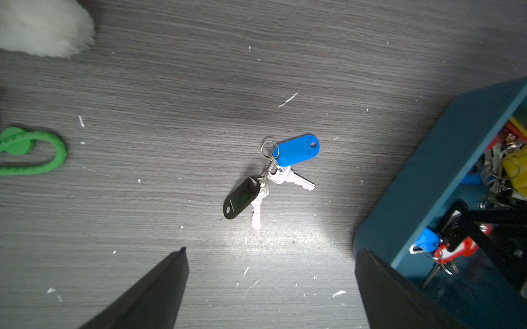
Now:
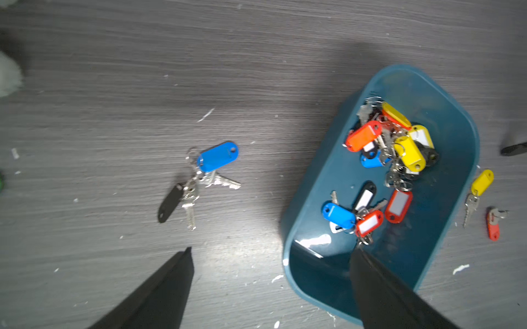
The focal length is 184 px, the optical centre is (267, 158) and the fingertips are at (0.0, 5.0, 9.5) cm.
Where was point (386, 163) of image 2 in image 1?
[487, 182]
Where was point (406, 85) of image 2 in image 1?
out of view
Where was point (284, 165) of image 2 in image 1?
[367, 169]
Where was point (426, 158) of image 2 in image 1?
out of view
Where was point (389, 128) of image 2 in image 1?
[502, 141]
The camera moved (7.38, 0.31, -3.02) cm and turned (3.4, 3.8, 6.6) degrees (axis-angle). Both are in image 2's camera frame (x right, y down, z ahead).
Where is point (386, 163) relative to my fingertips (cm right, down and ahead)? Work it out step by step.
In image 1: (487, 182)
Lens distortion: small
With the camera's turn undone = (487, 182) rotated by (-3.4, -3.8, -6.6) degrees = (462, 168)
Disparity in x = 462 - 386 = 76 px
Pixels from centre = 462 - 267 = 195 px
Depth = (focal length * move right - pixels from centre * move ahead) / disparity = (184 * 7.38 - 195 * (-3.02)) / 76 = (1357.92 - (-588.9)) / 76 = 1946.82 / 76 = 25.6 cm
Right of the camera = (x - centre x) * depth / focal length = (386 - 267) * 25.6 / 184 = 16.6 cm
Down from the camera = (y - centre y) * depth / focal length = (163 - 158) * 25.6 / 184 = 0.7 cm
From the fingertips = (right, down, depth) - fingertips = (16.6, 0.7, 25.6) - (0.0, 5.0, 9.5) = (16.6, -4.3, 16.1) cm
If I closed now, would that point be between the fingertips? no
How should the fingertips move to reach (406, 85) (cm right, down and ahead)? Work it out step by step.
In image 1: out of view, so can't triangulate
Estimated depth: about 20.6 cm
Right of the camera: about 15.5 cm
Down from the camera: about -7.7 cm
From the fingertips = (right, down, depth) - fingertips = (15.5, -7.7, 20.6) - (0.0, 5.0, 9.5) = (15.5, -12.7, 11.1) cm
If I closed now, would that point be between the fingertips? no
